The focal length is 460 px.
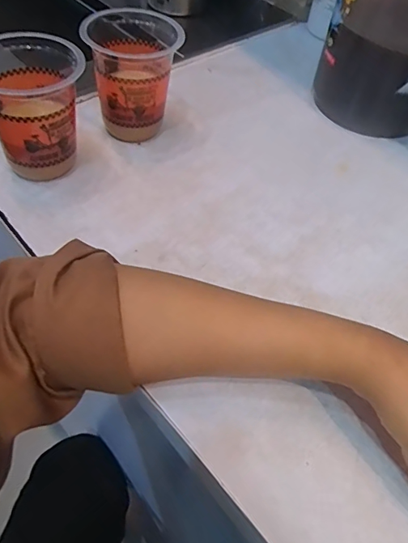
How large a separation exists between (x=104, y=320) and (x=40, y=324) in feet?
0.124

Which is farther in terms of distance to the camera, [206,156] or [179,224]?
[206,156]

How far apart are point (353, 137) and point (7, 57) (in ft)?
1.214

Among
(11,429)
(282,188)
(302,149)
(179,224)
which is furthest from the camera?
(302,149)

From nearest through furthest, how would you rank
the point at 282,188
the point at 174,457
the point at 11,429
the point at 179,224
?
the point at 11,429, the point at 179,224, the point at 282,188, the point at 174,457

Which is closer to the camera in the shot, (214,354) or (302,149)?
(214,354)

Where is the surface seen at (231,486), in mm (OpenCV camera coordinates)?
(17, 128, 293)

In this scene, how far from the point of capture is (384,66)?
475mm

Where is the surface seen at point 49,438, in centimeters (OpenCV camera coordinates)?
(-23.3, 25.0, 72.7)

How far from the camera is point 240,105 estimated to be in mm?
528

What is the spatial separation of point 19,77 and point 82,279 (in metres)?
0.224

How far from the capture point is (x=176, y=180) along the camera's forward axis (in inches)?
17.29

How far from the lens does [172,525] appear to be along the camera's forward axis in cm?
98.9

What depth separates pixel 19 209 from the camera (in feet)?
1.299

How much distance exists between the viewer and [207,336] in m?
0.271

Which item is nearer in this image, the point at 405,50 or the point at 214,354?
the point at 214,354

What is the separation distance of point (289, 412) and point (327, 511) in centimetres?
5.9

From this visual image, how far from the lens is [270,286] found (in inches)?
14.96

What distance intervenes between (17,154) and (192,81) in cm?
25.2

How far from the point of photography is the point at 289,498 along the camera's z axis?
0.949 feet

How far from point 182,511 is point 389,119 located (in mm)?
842

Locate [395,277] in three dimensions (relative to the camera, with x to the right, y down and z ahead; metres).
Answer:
(0.163, 0.005, 0.395)

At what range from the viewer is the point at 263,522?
11.10 inches
